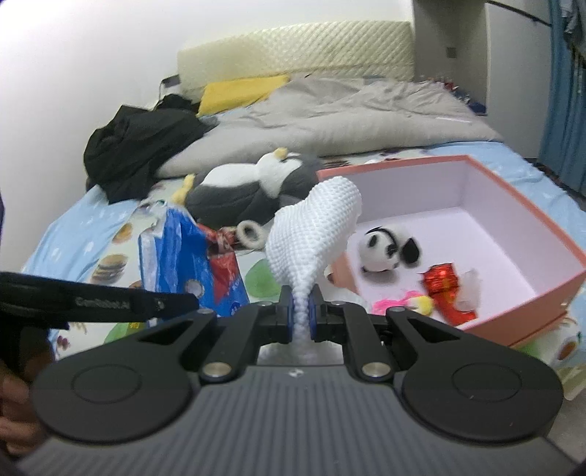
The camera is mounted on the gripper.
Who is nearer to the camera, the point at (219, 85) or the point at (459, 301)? point at (459, 301)
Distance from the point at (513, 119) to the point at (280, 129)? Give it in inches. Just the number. 73.7
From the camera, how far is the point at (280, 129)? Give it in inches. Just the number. 33.3
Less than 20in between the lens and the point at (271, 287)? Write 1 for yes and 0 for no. 1
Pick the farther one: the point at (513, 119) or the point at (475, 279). point at (513, 119)
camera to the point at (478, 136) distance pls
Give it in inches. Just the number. 31.0
